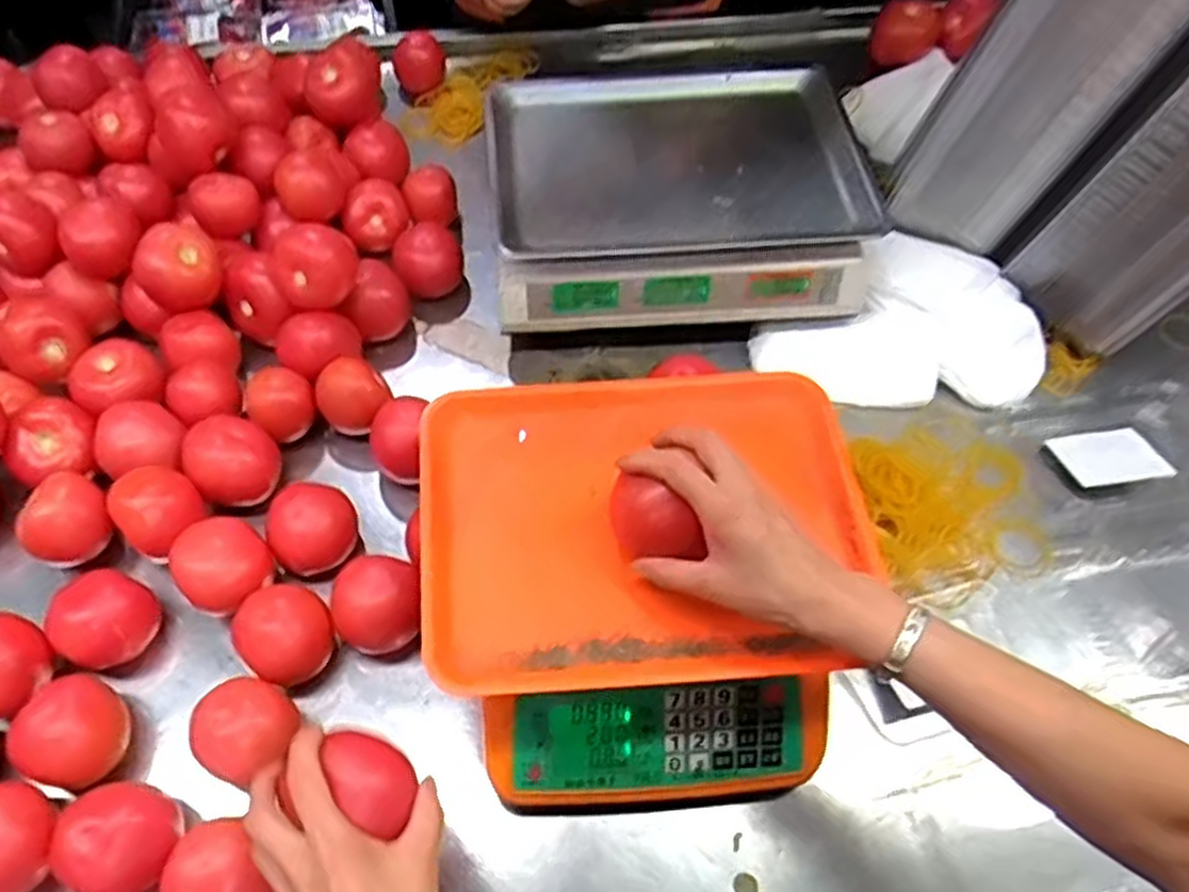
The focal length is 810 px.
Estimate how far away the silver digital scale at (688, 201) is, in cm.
79.4
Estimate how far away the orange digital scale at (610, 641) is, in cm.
57.0
